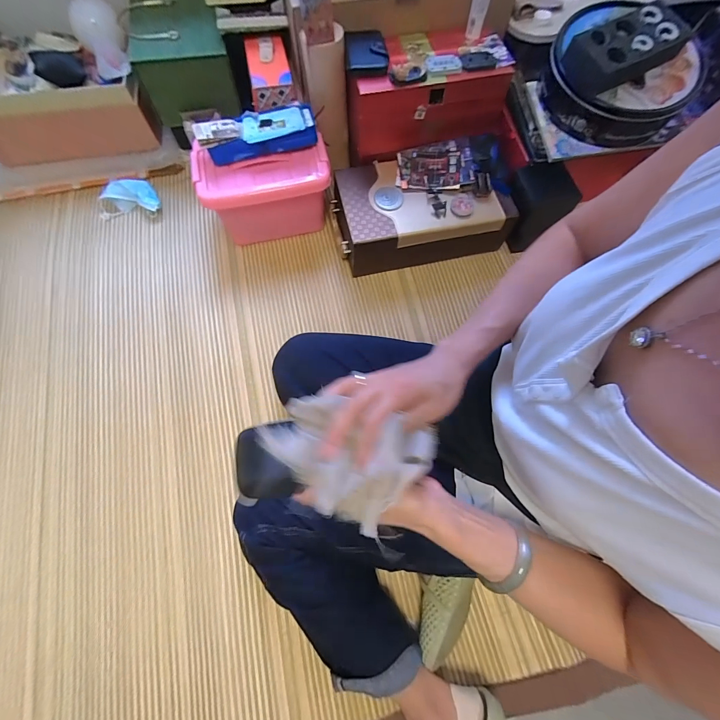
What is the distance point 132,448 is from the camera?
0.634 m

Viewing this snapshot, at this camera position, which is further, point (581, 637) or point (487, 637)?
point (487, 637)

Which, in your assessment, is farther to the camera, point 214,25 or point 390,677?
point 214,25

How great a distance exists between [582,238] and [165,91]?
33.84 inches

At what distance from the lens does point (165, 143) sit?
0.808 meters

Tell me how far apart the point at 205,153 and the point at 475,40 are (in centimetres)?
56.3

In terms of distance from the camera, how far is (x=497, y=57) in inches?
24.68

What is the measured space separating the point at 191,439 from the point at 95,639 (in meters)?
0.330

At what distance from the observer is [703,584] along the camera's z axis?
18.3 cm

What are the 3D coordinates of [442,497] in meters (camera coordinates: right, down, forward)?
(0.078, 0.129, 0.316)

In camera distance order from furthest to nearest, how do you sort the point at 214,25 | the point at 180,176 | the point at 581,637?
the point at 180,176 > the point at 214,25 > the point at 581,637

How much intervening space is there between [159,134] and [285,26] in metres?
0.359

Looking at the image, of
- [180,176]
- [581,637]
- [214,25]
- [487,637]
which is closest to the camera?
[581,637]

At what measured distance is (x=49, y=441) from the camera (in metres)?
0.622

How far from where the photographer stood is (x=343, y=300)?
0.726 metres

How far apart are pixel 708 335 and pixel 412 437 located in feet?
0.685

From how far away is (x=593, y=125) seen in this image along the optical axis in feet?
1.984

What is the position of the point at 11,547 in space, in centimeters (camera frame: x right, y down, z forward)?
(-59.1, 31.8, 57.2)

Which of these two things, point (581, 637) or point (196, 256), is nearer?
point (581, 637)

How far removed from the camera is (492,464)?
430 mm

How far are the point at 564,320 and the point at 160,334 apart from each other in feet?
2.349

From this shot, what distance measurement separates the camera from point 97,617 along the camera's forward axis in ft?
1.806

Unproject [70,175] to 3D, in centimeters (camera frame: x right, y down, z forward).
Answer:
(-71.1, -45.4, 82.8)
